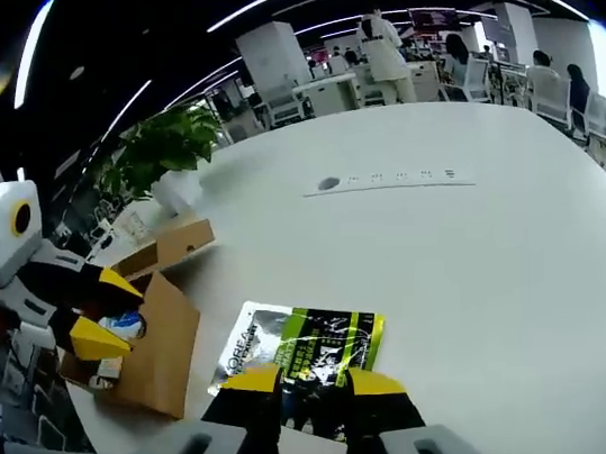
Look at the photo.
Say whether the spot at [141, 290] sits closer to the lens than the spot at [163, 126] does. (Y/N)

Y

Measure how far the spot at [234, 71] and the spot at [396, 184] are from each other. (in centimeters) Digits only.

612.1

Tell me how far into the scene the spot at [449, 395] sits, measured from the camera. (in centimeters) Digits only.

12.0

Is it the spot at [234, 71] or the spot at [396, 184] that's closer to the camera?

spot at [396, 184]

